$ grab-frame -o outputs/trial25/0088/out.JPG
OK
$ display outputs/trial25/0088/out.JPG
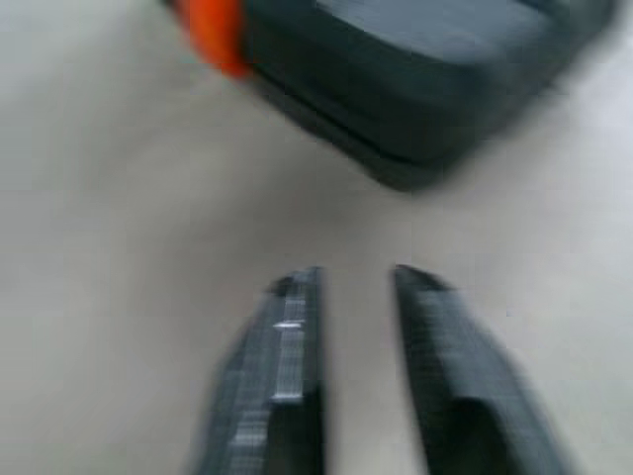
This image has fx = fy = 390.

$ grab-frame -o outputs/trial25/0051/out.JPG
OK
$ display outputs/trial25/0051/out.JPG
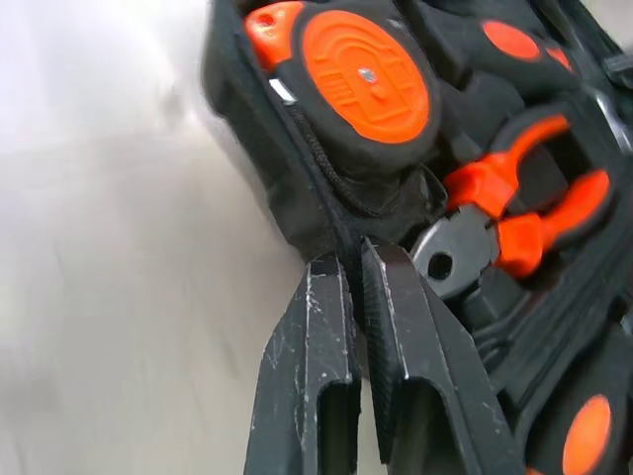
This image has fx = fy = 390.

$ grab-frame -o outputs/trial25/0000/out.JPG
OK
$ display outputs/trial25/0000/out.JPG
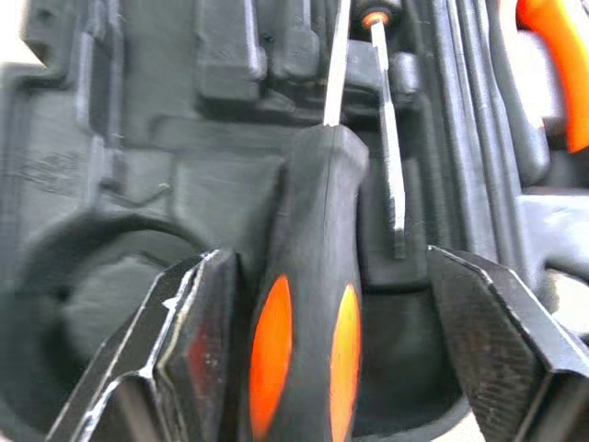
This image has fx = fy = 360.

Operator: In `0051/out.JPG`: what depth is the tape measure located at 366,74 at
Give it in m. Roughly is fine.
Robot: 0.10 metres
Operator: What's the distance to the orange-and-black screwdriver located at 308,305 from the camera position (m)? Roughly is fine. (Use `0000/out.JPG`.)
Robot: 0.07 metres
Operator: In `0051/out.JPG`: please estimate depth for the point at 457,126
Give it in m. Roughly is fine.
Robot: 0.12 metres
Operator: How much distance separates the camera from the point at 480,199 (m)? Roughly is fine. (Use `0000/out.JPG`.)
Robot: 0.11 metres
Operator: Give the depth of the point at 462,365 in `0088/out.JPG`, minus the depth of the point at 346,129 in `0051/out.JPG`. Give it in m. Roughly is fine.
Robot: -0.03 metres
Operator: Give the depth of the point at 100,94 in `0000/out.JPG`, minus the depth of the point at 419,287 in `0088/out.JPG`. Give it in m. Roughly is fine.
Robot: 0.03 metres
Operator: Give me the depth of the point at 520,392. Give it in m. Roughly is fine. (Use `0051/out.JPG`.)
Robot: 0.10 metres
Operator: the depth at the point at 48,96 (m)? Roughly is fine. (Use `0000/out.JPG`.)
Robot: 0.10 metres
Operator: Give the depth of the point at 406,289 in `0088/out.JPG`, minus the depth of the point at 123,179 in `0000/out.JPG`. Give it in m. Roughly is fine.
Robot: -0.03 metres
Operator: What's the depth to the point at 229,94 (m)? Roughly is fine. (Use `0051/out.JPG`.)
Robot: 0.09 metres
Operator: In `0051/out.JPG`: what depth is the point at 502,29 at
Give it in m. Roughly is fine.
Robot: 0.14 metres
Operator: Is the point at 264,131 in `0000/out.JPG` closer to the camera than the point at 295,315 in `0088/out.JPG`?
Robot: No
